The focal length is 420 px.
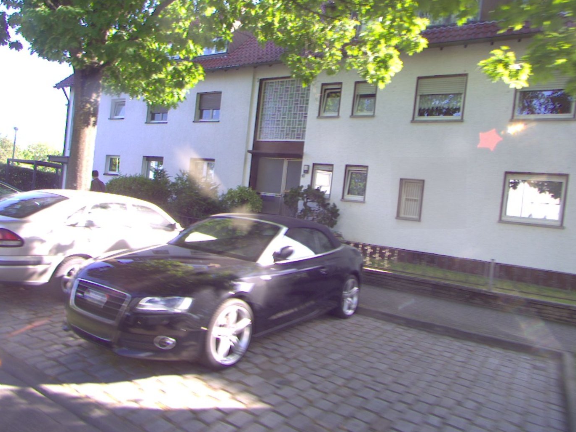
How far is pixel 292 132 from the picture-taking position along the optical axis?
16.1 m

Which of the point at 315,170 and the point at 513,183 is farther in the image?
the point at 315,170

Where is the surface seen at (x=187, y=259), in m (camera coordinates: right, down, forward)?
(-1.00, 0.42, 4.14)

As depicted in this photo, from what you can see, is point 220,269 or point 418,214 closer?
point 220,269

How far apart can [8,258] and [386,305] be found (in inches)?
214

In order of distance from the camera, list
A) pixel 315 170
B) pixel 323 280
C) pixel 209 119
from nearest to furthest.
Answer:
pixel 323 280 → pixel 315 170 → pixel 209 119

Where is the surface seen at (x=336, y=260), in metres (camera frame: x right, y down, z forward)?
(0.67, 0.58, 5.66)

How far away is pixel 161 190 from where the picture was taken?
12.2m

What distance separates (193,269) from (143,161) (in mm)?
17473

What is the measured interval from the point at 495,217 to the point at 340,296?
26.2ft

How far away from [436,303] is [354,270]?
7.45ft

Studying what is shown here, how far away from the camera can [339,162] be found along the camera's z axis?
1462 centimetres

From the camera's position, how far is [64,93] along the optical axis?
23.0m

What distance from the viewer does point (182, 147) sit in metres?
18.6

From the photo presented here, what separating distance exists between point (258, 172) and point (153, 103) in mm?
7553

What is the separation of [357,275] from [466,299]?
265 centimetres

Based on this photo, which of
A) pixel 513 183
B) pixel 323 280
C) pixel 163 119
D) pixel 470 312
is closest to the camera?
pixel 323 280

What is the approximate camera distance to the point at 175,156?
1878 cm

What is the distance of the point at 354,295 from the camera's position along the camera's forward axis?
20.8ft

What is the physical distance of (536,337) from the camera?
582 centimetres

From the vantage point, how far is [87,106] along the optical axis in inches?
343

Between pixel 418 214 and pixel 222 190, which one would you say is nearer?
pixel 418 214

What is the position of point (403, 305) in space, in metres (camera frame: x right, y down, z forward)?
(1.95, 1.46, 6.98)
